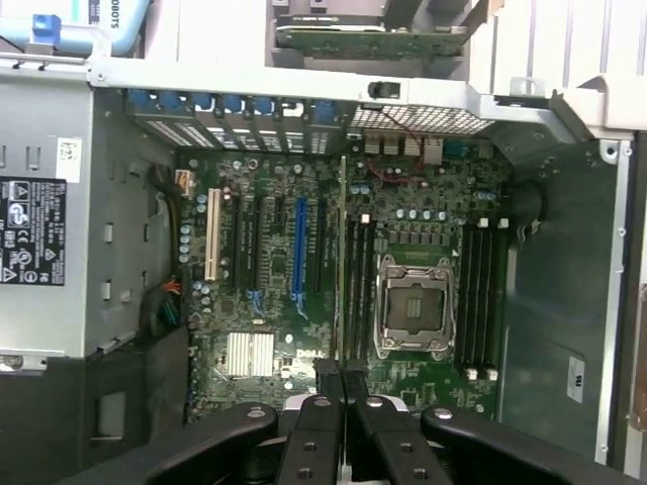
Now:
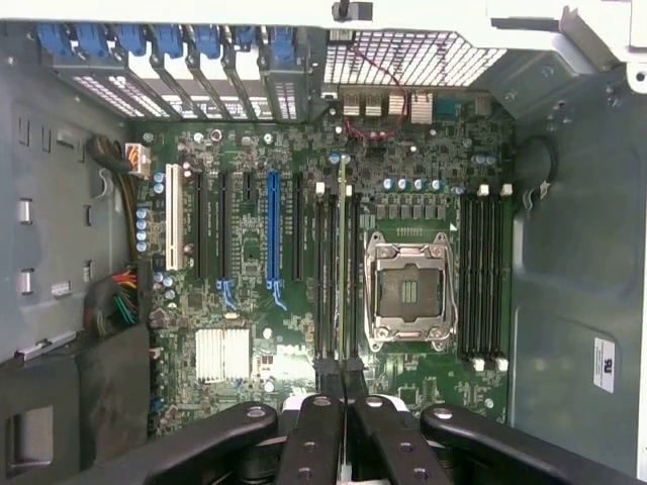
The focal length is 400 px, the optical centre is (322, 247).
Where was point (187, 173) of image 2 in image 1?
[227, 196]
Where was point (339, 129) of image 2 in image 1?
[360, 165]
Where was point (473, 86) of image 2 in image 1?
[478, 135]
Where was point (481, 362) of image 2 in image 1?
[474, 372]
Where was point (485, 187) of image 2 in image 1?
[485, 220]
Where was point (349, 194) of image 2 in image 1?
[366, 221]
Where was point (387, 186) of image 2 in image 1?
[400, 215]
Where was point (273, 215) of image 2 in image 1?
[299, 236]
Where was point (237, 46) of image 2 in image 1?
[285, 104]
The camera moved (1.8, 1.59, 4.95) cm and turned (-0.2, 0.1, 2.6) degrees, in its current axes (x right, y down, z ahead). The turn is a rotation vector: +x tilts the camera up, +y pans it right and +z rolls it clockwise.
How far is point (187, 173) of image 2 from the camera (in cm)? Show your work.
Match in image 1: (227, 196)
Lens distortion: small
Corrected for the turn = (227, 196) rotated by (0.2, -0.1, -2.6) degrees = (224, 199)
Shift in x = 224 − 187 = 37 px
Pixels from centre = 224 − 322 = -98 px
Depth = (focal length × move right − pixels from centre × move ahead) / shift = (400 × 1.8 − (-98) × 4.95) / 37 = (720 − (-485.1)) / 37 = 1205.1 / 37 = 32.6 cm
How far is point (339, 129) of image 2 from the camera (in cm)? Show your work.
Match in image 1: (360, 165)
Lens distortion: small
Corrected for the turn = (360, 165) rotated by (0.2, -0.1, -2.6) degrees = (356, 162)
Shift in y = 162 − 129 = 33 px
Pixels from centre = 162 − 247 = -85 px
Depth = (focal length × move down − pixels from centre × move ahead) / shift = (400 × 1.59 − (-85) × 4.95) / 33 = (636 − (-420.75)) / 33 = 1056.75 / 33 = 32.0 cm
